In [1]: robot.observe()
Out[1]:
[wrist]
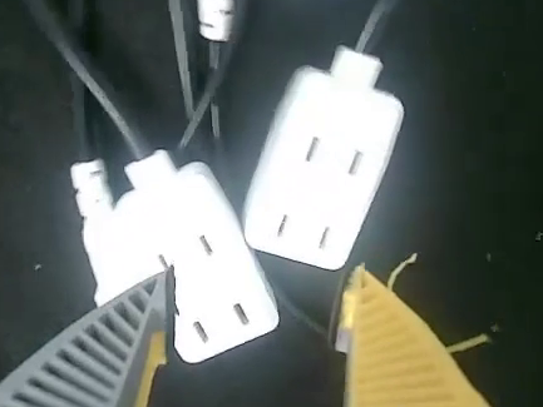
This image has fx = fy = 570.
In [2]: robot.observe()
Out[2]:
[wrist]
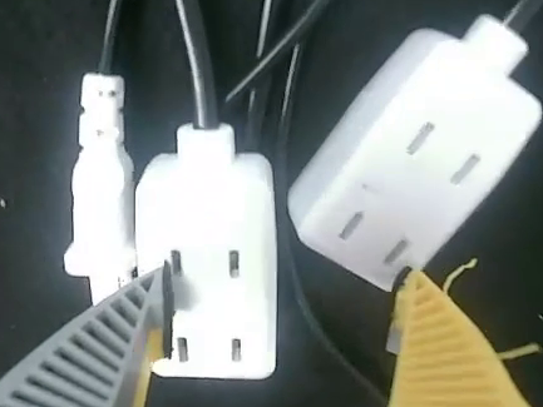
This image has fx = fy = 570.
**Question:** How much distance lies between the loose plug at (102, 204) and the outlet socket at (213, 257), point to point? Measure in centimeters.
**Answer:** 2.7 cm

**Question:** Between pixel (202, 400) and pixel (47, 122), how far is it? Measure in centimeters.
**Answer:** 8.5 cm

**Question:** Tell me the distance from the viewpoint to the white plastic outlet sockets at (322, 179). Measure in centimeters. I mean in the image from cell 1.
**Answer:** 14.5 cm

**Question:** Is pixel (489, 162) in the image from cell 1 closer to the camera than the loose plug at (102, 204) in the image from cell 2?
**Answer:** no

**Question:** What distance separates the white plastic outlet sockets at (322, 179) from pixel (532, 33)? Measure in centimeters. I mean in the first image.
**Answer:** 6.9 cm

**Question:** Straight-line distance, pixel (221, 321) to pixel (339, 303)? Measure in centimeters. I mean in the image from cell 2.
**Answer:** 3.3 cm

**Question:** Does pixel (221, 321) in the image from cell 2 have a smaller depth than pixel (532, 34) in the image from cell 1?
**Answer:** yes

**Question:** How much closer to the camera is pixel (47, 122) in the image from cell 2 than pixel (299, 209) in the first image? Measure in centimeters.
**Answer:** 2.5 cm

